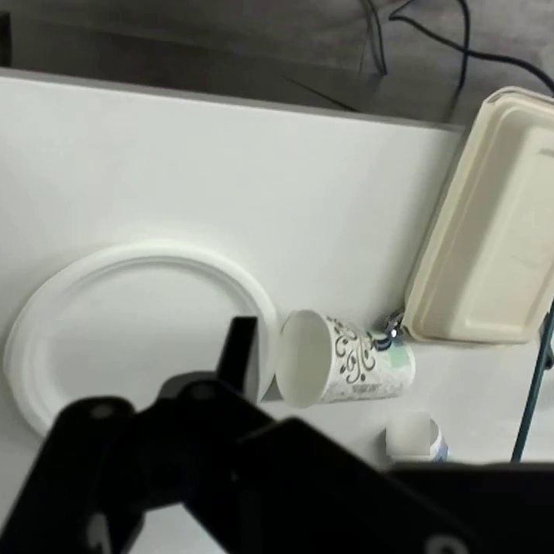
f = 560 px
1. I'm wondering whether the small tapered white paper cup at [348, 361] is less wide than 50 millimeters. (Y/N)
N
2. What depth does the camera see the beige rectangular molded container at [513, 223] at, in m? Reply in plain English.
The range from the camera to the beige rectangular molded container at [513, 223] is 0.472 meters.
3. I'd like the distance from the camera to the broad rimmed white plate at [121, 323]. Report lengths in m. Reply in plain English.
The estimated depth of the broad rimmed white plate at [121, 323] from the camera is 0.472 meters.
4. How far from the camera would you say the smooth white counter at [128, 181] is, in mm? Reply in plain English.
In camera coordinates, the smooth white counter at [128, 181] has a depth of 422 millimeters.
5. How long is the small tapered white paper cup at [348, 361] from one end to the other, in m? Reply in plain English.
The maximum extent of the small tapered white paper cup at [348, 361] is roughly 0.130 meters.
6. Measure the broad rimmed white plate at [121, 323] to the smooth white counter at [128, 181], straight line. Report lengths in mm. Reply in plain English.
The Euclidean distance from the broad rimmed white plate at [121, 323] to the smooth white counter at [128, 181] measures 123 millimeters.
